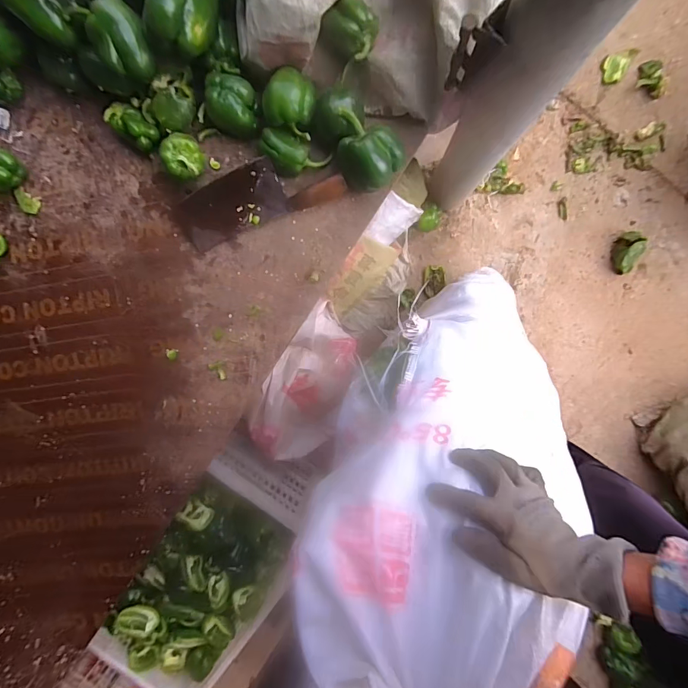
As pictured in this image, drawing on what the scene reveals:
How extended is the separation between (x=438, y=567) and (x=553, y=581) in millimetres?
105

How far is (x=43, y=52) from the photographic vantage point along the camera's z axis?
21.89 inches

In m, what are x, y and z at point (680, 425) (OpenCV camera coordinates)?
(0.764, 0.186, 0.883)

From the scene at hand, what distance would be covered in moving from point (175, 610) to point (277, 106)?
99.3 cm

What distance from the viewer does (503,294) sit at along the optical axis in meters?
0.803

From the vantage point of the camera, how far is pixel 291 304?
63.6 centimetres

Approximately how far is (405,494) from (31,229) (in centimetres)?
74.1

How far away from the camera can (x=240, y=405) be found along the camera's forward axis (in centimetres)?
67.6

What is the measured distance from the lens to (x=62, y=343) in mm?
701

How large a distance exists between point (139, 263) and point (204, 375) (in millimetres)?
219

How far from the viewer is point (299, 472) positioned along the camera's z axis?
3.321ft

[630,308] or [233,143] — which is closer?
[233,143]

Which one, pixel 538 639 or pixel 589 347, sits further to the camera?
pixel 589 347

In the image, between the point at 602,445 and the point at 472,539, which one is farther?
the point at 602,445

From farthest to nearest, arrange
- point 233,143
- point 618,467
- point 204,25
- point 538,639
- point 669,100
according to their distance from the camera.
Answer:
point 618,467, point 669,100, point 233,143, point 204,25, point 538,639

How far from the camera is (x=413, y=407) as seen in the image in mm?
503

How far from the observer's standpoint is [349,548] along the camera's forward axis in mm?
392

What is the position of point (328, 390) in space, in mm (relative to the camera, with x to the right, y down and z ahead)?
(-34, 101, 846)

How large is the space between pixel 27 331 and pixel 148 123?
42.8 cm

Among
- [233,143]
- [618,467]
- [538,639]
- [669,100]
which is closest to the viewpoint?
[538,639]

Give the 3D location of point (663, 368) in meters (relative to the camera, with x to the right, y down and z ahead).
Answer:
(0.779, 0.060, 0.946)

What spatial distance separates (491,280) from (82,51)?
769 millimetres

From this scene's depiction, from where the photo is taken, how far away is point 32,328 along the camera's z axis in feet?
2.287
